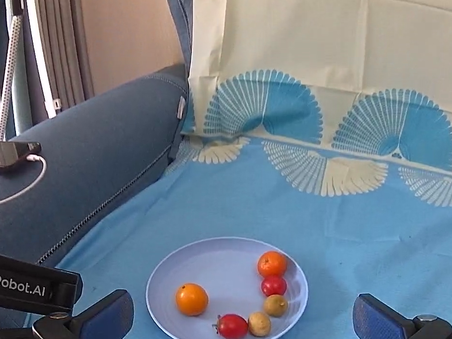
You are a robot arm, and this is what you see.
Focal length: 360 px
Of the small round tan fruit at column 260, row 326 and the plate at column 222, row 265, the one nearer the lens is the small round tan fruit.
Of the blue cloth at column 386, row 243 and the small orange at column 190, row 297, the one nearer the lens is the small orange.
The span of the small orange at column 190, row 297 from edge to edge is 0.038 m.
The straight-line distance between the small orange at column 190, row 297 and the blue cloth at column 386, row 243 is 0.296 m.
